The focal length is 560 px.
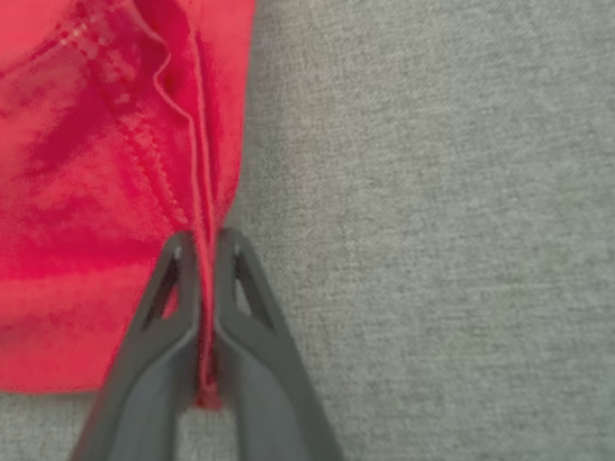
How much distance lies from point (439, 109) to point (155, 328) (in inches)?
3.41

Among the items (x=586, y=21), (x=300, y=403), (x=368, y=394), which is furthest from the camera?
(x=586, y=21)

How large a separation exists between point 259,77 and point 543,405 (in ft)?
0.312

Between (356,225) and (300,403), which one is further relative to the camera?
(356,225)

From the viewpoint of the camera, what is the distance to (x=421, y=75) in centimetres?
13.9

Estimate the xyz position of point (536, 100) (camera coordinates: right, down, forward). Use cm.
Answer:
(5.0, -2.9, 13.4)

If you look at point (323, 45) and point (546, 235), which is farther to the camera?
point (323, 45)

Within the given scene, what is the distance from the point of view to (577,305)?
0.393 ft

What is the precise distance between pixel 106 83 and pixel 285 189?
0.048 metres

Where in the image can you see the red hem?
[202,249]

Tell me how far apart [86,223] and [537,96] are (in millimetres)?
106

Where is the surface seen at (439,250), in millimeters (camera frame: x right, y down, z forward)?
(27, 4, 125)

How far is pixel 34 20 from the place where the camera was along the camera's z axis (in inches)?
6.07

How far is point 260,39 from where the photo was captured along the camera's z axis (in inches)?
5.84

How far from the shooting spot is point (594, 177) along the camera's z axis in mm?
127

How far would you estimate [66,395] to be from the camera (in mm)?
125

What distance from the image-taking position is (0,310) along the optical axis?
0.408 feet

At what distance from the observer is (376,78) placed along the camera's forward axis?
0.140m
